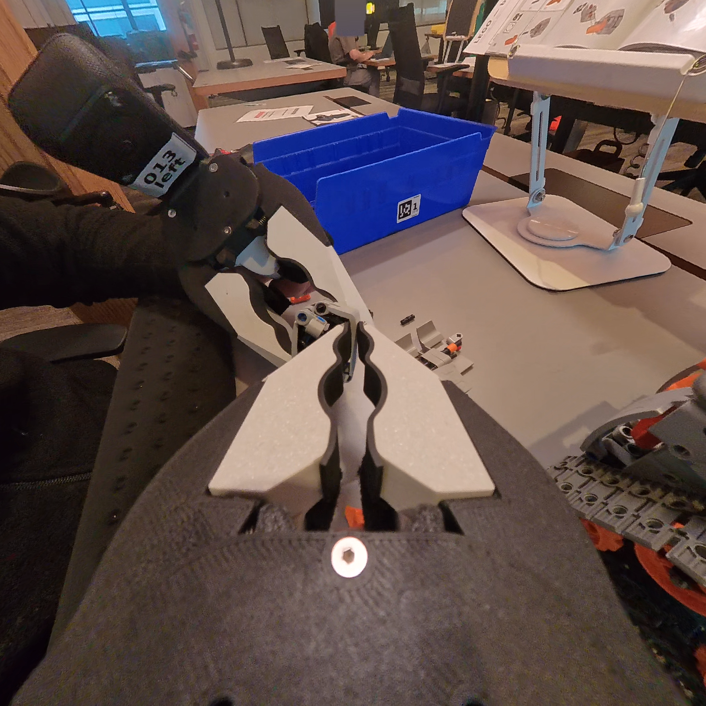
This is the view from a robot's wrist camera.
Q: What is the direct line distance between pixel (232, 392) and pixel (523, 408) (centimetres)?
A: 24.1
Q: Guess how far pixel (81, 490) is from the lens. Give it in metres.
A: 0.237
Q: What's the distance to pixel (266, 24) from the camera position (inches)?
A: 193.5
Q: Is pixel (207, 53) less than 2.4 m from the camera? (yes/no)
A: No
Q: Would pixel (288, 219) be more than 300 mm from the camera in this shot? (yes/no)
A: No
